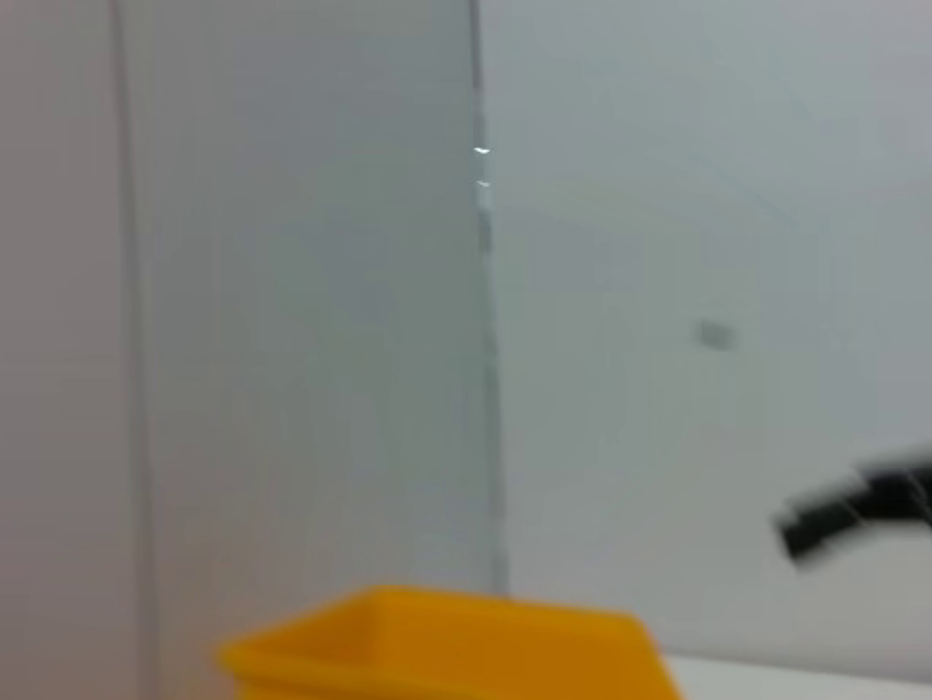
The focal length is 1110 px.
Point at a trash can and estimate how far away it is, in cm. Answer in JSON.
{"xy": [468, 668], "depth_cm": 65.5}
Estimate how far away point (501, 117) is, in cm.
95.0
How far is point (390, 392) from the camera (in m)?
0.84
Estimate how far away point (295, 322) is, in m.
0.75
